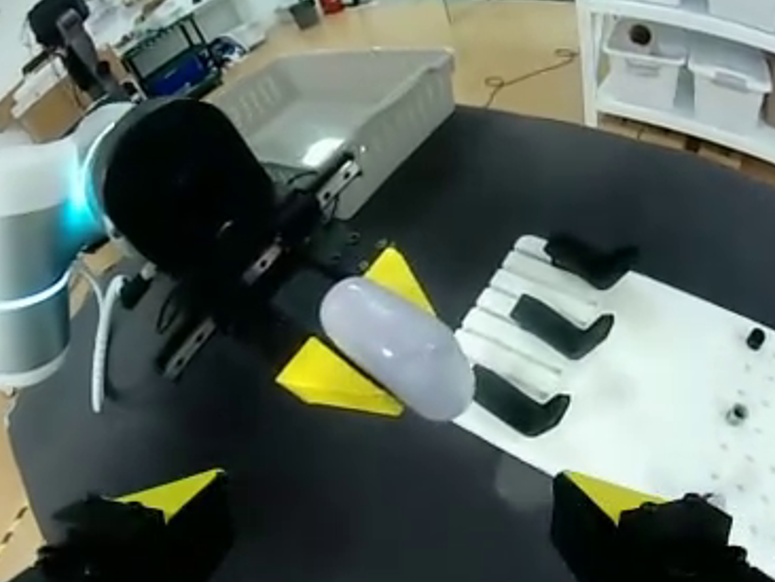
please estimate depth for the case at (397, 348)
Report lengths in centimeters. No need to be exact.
approx. 12 centimeters

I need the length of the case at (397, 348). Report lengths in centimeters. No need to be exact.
approx. 5 centimeters

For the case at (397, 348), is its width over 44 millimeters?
no

